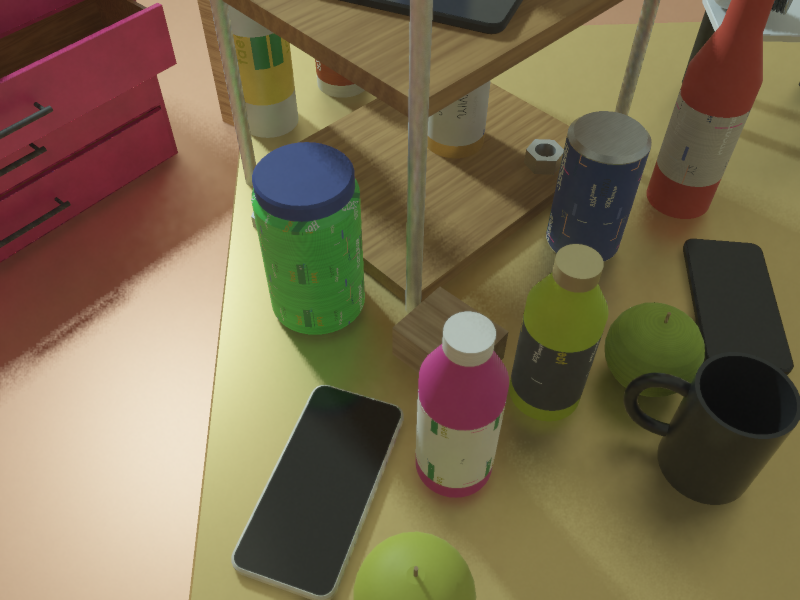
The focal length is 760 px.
sensor-to-mug at (x=708, y=443) distance (meters): 0.484
Euclidean distance the mug at (x=708, y=443) to the jar at (x=310, y=236) (meters): 0.297
the phone at (x=319, y=494) depth estimate (meters): 0.524
dist the spot at pixel (x=565, y=167) to the spot at pixel (x=284, y=305) (meters): 0.253
